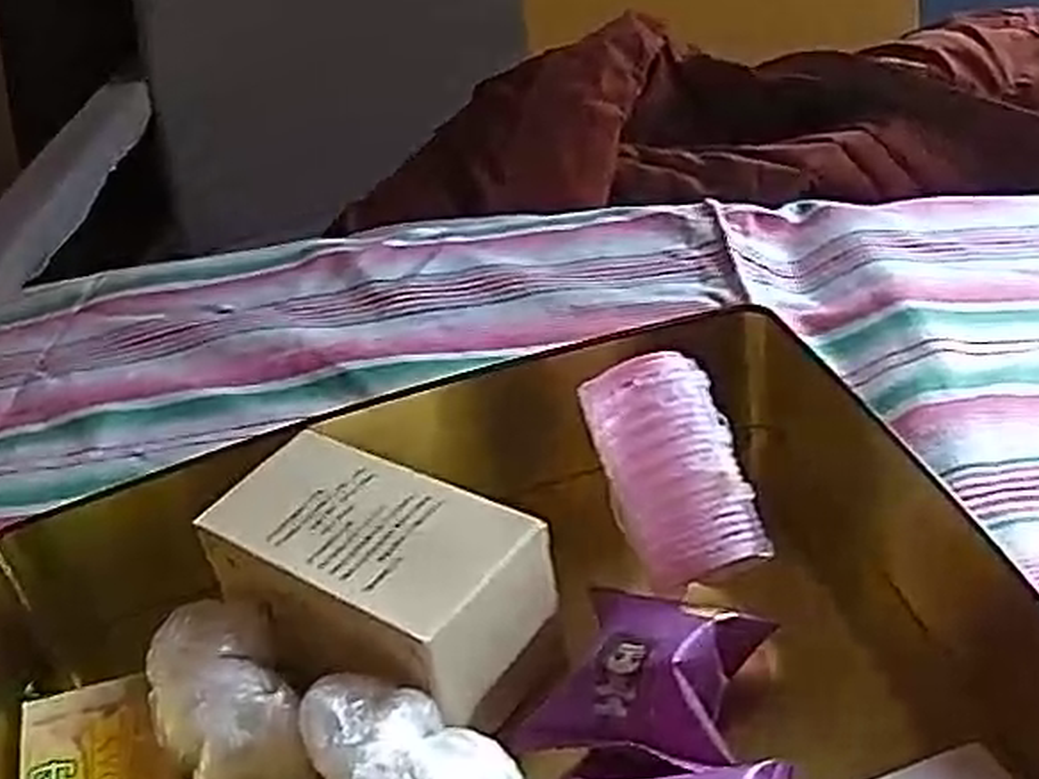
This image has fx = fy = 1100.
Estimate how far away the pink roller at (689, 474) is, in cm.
30.7
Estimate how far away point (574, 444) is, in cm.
37.6
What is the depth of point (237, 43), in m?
0.962
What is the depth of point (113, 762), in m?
0.288
